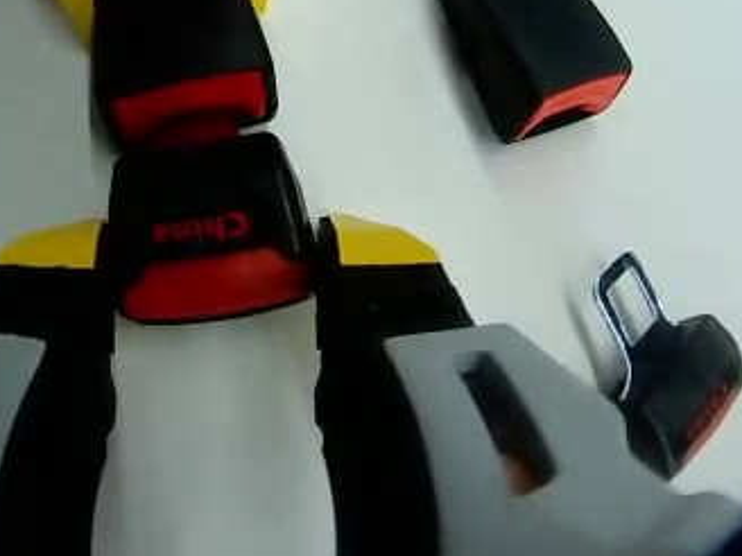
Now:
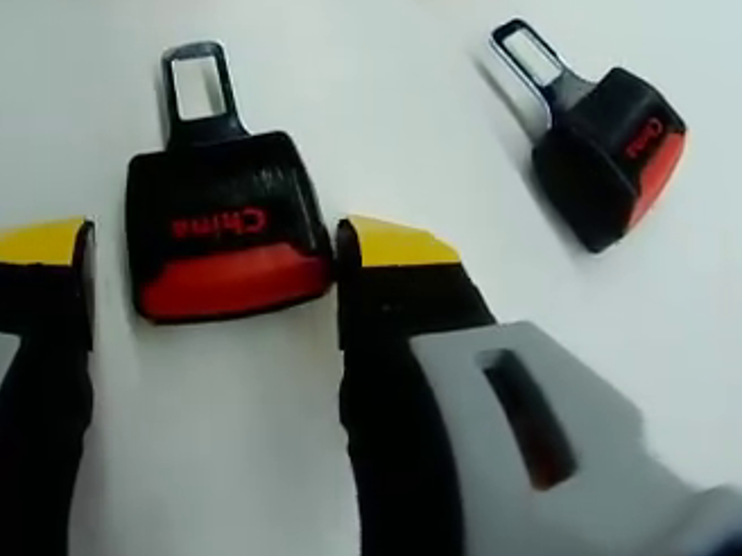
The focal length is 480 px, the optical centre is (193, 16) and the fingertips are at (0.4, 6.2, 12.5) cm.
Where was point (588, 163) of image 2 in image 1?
[652, 443]
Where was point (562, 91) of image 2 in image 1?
[650, 344]
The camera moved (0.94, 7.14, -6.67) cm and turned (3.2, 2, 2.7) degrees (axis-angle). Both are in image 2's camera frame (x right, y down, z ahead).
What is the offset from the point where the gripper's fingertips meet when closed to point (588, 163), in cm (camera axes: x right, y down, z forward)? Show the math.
Match in image 1: (652, 443)
Lens distortion: too large to triangulate
Estimated depth ~ 10.7 cm
Right of the camera ~ 12.4 cm
Down from the camera ~ 4.6 cm
Offset = (right, down, depth) - fingertips = (12.4, 4.6, 10.7) - (0.4, 6.2, 12.5) = (12.0, -1.6, -1.8) cm
Between the fingers? no
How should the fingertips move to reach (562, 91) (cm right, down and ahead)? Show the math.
Match in image 1: (650, 344)
Lens distortion: too large to triangulate
Estimated depth ~ 13.6 cm
Right of the camera ~ 13.5 cm
Down from the camera ~ 2.7 cm
Offset = (right, down, depth) - fingertips = (13.5, 2.7, 13.6) - (0.4, 6.2, 12.5) = (13.1, -3.5, 1.1) cm
Between the fingers? no
